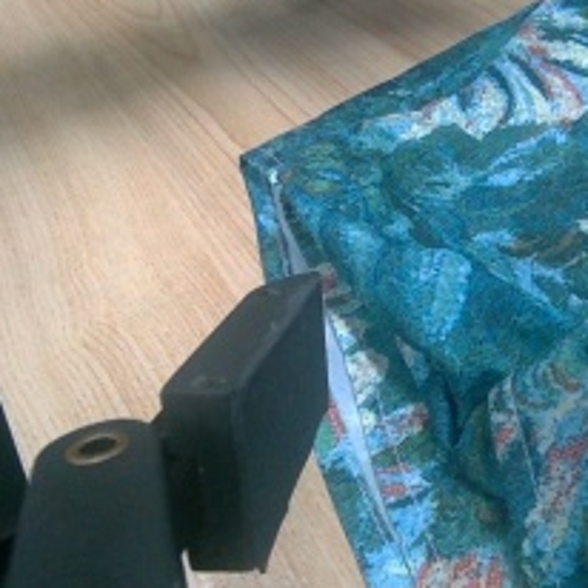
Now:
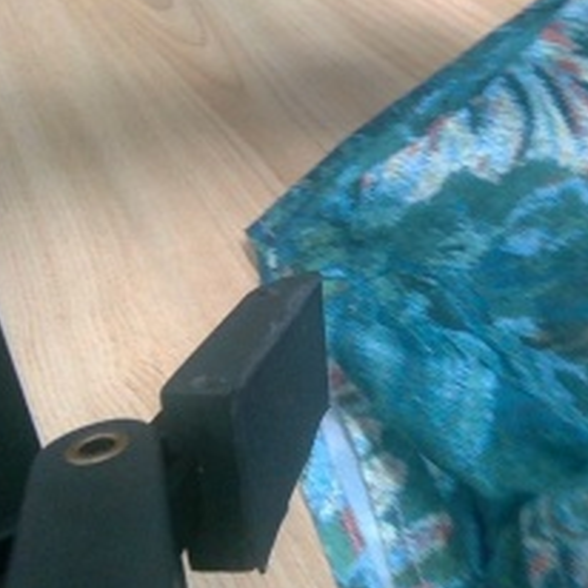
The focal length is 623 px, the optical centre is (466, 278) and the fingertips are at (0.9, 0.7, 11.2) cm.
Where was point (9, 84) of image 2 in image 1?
out of view
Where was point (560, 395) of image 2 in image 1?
[538, 296]
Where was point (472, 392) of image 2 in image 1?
[446, 275]
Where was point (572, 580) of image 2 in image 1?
[534, 450]
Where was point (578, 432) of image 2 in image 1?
[548, 315]
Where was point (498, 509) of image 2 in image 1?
[466, 385]
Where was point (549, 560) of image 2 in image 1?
[512, 432]
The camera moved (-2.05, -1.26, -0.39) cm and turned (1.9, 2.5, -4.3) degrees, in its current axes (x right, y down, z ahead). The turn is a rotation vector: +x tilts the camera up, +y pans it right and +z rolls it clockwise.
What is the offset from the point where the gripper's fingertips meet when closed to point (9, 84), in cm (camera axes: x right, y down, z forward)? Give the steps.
Match in image 1: out of view, so can't triangulate
Depth by eye ≈ 24.6 cm
Right of the camera ≈ -18.3 cm
Down from the camera ≈ -7.8 cm
Offset = (right, down, depth) - fingertips = (-18.3, -7.8, 24.6) - (0.9, 0.7, 11.2) = (-19.2, -8.5, 13.4) cm
Is that point where the fingertips would close? no
